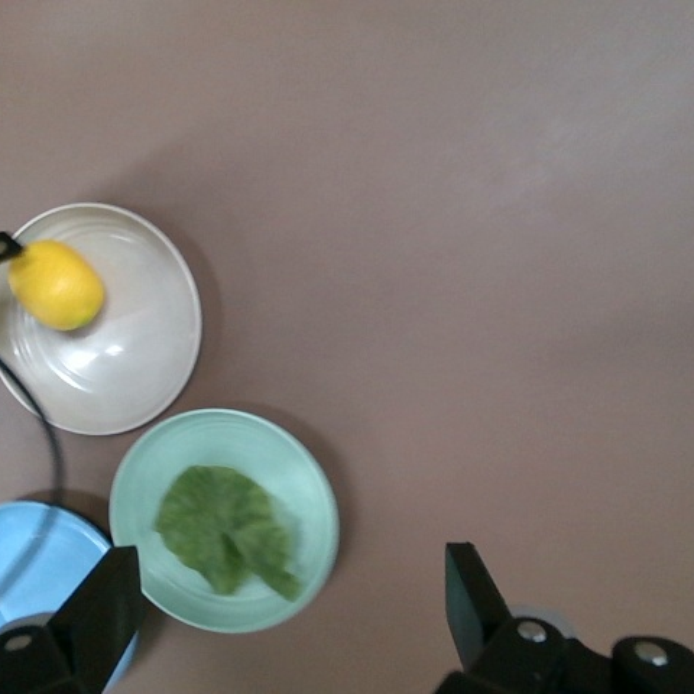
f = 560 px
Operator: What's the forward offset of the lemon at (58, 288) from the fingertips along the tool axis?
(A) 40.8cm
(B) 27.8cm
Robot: B
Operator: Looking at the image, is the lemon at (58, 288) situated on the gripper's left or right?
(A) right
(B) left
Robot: B
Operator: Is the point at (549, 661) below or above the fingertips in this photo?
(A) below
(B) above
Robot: A
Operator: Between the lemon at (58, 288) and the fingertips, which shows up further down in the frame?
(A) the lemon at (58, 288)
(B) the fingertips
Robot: B
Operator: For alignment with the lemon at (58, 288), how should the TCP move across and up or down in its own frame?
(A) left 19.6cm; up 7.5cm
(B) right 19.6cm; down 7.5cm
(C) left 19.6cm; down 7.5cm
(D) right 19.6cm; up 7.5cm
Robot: A
